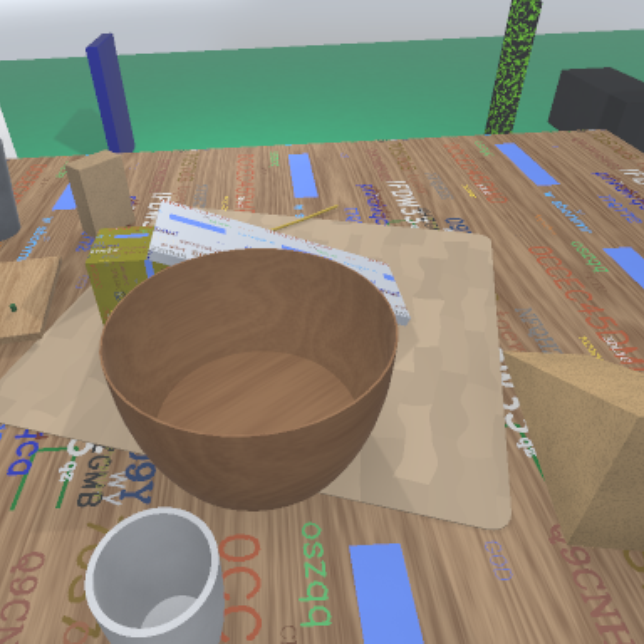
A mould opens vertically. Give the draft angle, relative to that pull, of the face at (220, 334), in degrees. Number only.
18
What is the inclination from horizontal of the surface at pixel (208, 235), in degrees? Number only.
21
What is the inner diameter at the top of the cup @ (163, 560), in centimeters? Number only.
5.3
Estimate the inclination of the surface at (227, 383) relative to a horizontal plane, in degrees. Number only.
0
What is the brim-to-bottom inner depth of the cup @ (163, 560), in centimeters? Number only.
7.2
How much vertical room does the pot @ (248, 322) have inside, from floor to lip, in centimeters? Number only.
9.2
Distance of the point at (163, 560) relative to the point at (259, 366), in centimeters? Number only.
19.1
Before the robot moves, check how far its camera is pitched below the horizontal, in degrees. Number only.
38
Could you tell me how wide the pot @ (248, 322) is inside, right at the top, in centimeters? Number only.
18.7
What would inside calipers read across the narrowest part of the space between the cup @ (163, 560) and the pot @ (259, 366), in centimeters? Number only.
3.1
